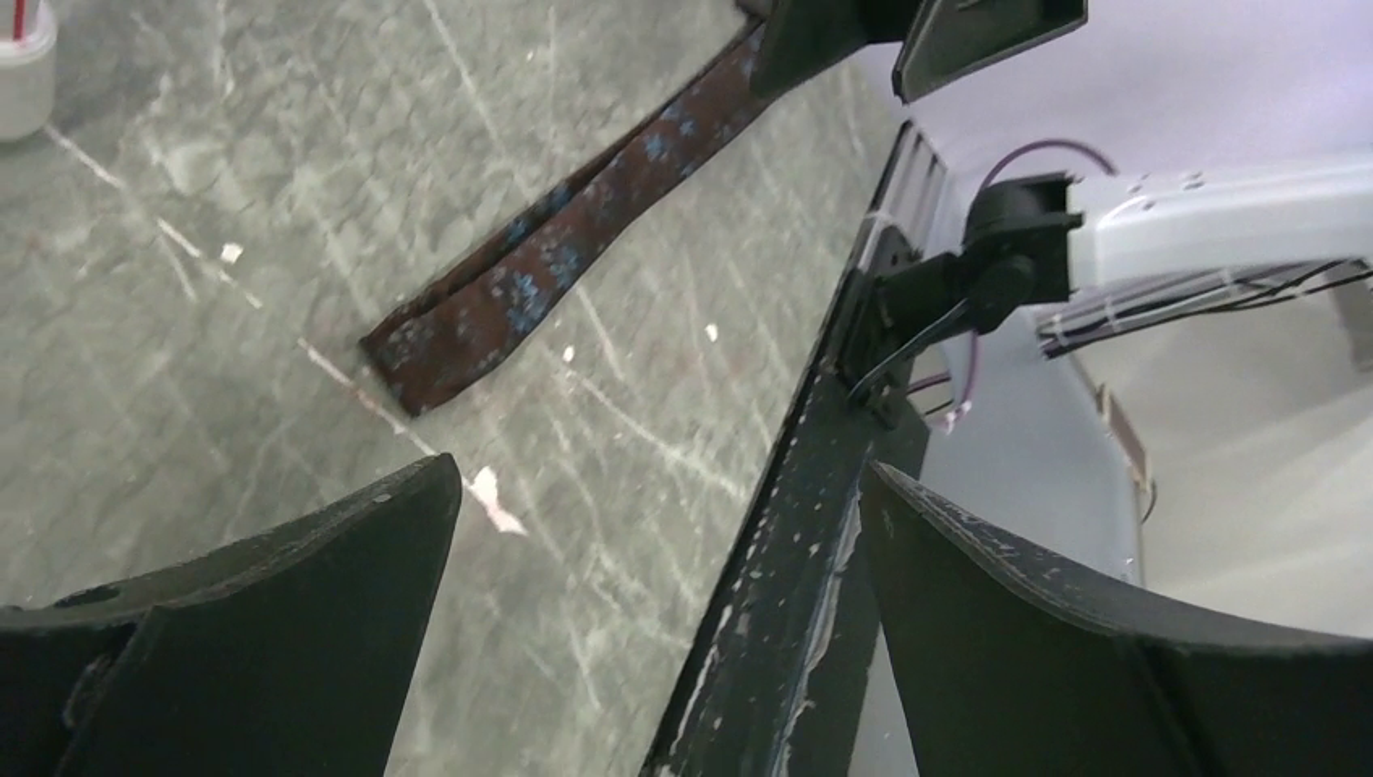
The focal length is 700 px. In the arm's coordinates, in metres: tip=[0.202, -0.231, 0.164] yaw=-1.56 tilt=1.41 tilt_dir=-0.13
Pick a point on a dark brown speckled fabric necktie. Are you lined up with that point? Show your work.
Dark brown speckled fabric necktie: at (460, 327)
Where the gripper would land if lowered vertically: (394, 582)
Offset right in the picture ≈ -0.001 m
Offset up in the picture ≈ 0.097 m
Picture right, in the arm's axes = (cos(yaw), sin(yaw)) = (cos(-1.56), sin(-1.56)) = (0.011, -1.000)
Picture up, in the arm's axes = (-sin(yaw), cos(yaw)) = (1.000, 0.011)
Move = offset right * picture right + offset up * picture up = -0.001 * (0.011, -1.000) + 0.097 * (1.000, 0.011) = (0.097, 0.002) m
Goal = tip + move = (0.202, -0.231) + (0.097, 0.002) = (0.299, -0.229) m
Length of the move = sqrt(0.097^2 + 0.002^2) = 0.097 m
Lined up (within 0.02 m)? 0.097 >= 0.02, so no
